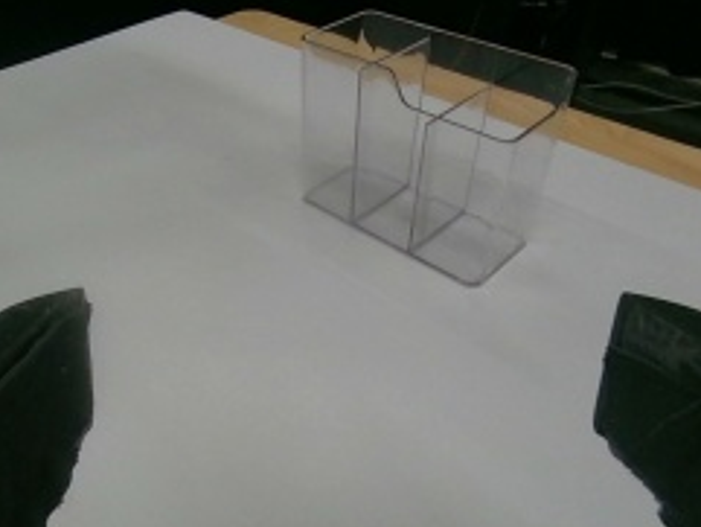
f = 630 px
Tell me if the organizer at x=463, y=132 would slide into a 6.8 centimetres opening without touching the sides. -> Nope
